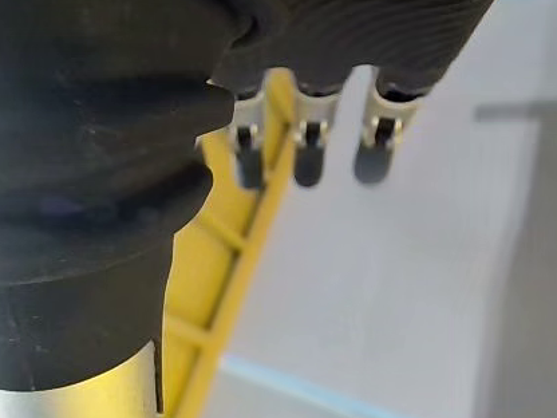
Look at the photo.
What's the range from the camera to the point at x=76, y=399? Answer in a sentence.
The distance between the lens and the point at x=76, y=399 is 7.1 cm.
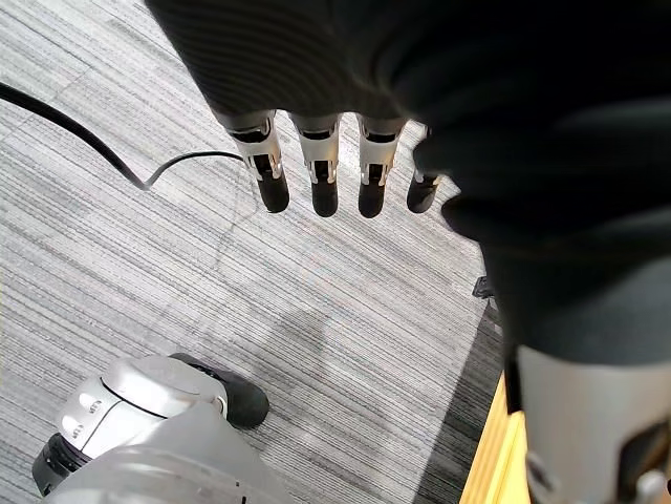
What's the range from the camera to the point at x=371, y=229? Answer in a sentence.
The distance between the lens and the point at x=371, y=229 is 65.7 cm.
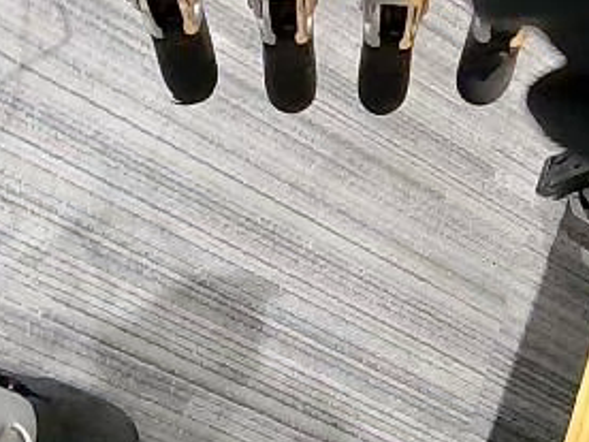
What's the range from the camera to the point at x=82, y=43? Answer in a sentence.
The distance between the lens and the point at x=82, y=43 is 56.9 cm.
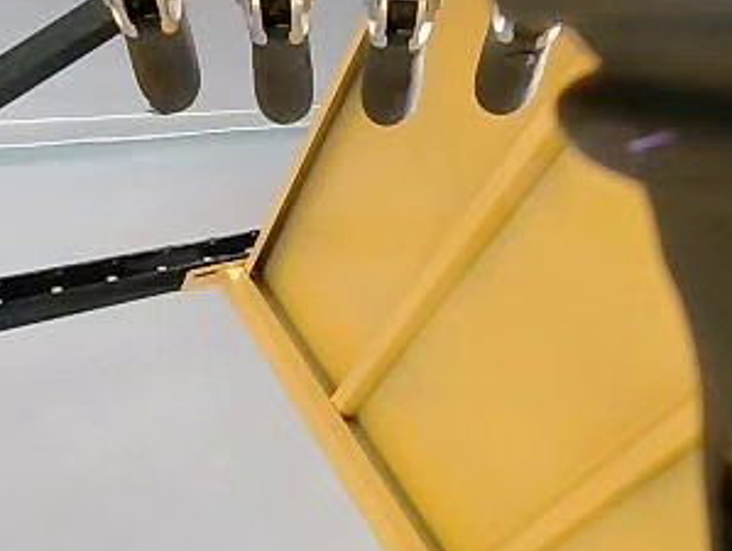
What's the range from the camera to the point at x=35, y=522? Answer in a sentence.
The distance between the lens and the point at x=35, y=522 is 77.3 cm.
